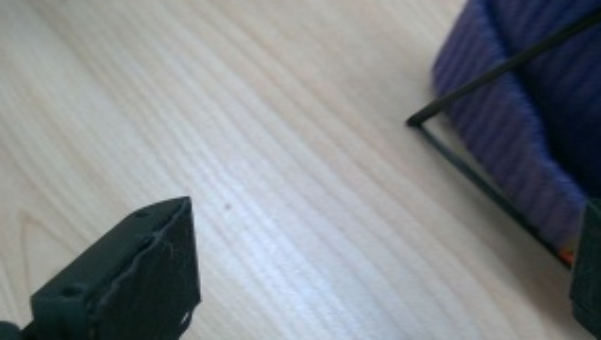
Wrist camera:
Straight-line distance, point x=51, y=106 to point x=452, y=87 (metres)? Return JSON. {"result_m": 0.184}
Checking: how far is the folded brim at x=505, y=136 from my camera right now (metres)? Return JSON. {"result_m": 0.163}
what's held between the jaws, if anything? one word Nothing
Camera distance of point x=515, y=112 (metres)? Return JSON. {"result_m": 0.153}
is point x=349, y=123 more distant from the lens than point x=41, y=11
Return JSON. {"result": false}
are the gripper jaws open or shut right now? Wide open
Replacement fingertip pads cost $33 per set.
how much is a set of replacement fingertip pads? $33 per set
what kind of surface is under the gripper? It's a pale surface with a wood grain.
